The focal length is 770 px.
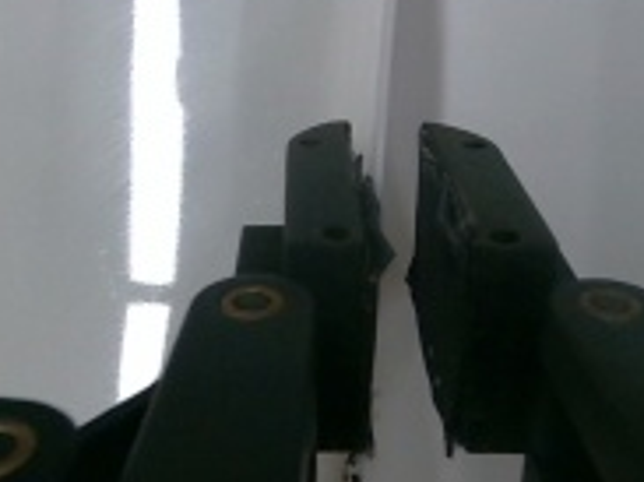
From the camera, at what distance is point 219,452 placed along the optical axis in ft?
0.201

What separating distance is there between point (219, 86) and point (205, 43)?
11mm

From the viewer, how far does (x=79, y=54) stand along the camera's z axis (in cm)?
18.0

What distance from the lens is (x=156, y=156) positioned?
0.178 m

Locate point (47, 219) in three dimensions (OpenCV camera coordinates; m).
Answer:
(-0.064, -0.005, 0.178)

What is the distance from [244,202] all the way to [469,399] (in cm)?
9.7

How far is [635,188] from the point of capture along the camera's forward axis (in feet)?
0.573

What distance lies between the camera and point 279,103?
177 millimetres

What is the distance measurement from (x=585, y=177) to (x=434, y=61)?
44 millimetres

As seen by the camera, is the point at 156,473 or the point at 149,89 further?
the point at 149,89

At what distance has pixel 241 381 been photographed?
0.069 metres

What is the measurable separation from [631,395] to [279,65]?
5.10 inches

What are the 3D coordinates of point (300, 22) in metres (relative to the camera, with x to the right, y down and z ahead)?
(-0.005, -0.052, 0.178)

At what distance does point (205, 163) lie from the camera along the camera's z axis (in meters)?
0.177

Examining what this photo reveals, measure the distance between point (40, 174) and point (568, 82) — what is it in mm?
125

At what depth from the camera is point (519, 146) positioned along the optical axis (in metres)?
0.175

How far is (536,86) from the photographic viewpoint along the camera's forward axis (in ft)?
0.578

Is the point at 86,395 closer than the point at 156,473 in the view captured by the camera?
No

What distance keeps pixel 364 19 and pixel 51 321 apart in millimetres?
100

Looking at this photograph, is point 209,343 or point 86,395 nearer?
point 209,343

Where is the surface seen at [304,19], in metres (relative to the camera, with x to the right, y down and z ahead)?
(-0.004, -0.052, 0.178)
